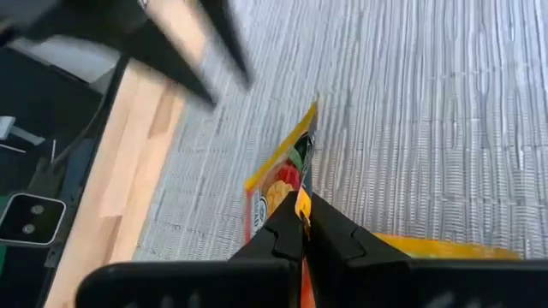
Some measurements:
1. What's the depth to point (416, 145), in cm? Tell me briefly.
About 12.0 centimeters from the camera.
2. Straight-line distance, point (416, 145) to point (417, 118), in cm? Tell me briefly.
Around 1.3 centimeters, point to point.
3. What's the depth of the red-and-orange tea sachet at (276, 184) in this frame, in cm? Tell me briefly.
13.2 centimeters or so.
